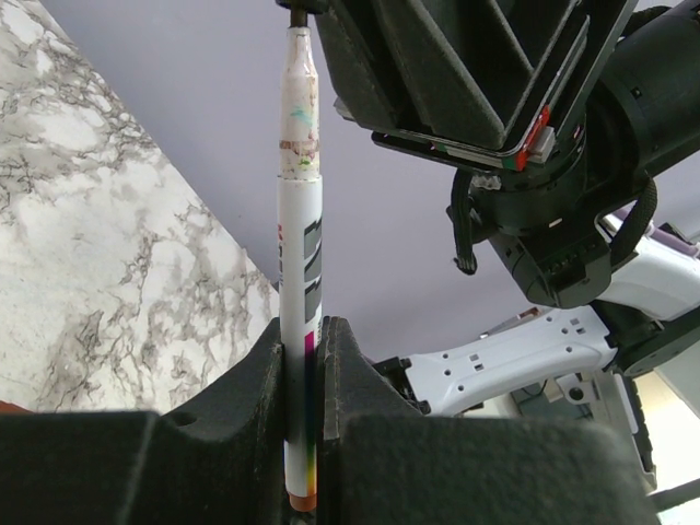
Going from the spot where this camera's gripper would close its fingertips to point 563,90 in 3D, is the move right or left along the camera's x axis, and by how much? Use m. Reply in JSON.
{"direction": "right", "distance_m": 0.079}

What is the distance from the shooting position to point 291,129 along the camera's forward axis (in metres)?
0.10

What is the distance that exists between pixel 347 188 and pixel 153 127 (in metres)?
0.27

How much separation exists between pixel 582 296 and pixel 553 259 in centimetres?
3.7

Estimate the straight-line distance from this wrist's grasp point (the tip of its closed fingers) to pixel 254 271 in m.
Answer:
0.53

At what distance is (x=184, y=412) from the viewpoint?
0.07 metres

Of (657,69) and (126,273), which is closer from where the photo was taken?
(657,69)

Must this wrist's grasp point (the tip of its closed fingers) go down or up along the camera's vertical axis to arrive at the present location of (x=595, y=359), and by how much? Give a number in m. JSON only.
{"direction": "down", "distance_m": 0.070}

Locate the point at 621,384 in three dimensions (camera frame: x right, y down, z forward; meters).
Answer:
(0.351, 0.158, 0.622)

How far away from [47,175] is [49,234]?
0.06 metres

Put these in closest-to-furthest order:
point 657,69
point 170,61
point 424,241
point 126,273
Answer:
point 657,69 < point 126,273 < point 170,61 < point 424,241

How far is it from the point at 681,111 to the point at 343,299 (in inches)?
23.72

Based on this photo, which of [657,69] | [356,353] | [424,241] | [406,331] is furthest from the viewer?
[406,331]

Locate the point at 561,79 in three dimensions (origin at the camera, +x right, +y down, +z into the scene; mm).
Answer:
(61, -53, 139)

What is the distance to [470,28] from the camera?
12.5cm

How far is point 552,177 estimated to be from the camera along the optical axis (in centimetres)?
21.2

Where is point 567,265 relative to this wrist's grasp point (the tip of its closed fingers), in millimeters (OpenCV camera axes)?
(130, -19, 111)

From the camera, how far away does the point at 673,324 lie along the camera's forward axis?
423 mm

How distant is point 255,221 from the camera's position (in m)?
0.69

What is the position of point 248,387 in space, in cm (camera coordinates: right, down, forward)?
(-1.9, 2.3, 8.7)

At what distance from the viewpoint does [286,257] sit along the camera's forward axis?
104 millimetres

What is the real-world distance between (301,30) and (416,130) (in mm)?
63

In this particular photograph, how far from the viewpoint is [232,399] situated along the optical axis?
3.20 inches

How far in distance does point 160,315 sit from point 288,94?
36.9cm

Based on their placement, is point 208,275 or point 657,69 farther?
point 208,275

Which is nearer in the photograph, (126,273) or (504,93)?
(504,93)

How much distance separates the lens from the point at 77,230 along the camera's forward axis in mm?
374
